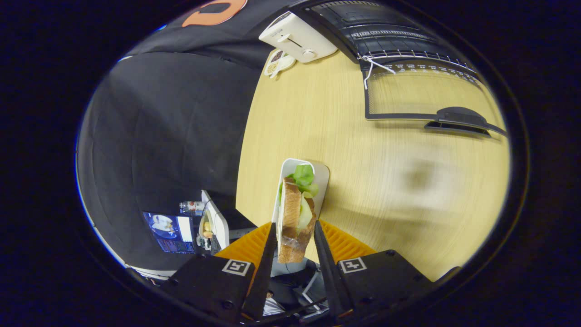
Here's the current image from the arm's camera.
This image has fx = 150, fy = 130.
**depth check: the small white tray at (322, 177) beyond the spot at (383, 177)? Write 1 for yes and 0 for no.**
1

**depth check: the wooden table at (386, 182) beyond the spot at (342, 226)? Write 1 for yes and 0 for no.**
0

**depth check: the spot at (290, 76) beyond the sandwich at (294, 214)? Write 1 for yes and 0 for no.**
1

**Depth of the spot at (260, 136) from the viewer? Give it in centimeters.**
Estimated at 40.9 centimeters.

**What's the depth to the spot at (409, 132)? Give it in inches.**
The spot at (409, 132) sits about 6.1 inches away.

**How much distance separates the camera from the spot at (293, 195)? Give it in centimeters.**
13.1 centimeters from the camera.

